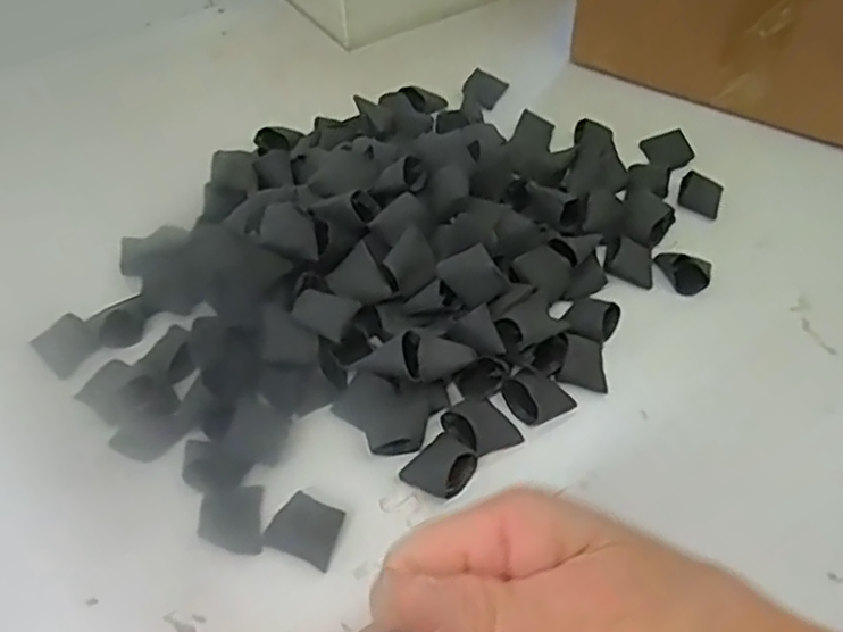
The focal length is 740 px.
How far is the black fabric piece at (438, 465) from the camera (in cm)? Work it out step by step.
Edge pixels: (459, 440), (420, 489)
Real size ≈ 3.8 cm
Apparent size = √((459 − 420)² + (489 − 440)²) = 63 px
Depth = focal length × real size ÷ apparent size = 740 × 3.8 ÷ 63 = 44.6 cm
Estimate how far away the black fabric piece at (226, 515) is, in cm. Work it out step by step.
Edge pixels: (239, 487), (239, 553)
Real size ≈ 3.9 cm
Apparent size = 553 − 487 = 66 px
Depth = focal length × real size ÷ apparent size = 740 × 3.9 ÷ 66 = 43.7 cm
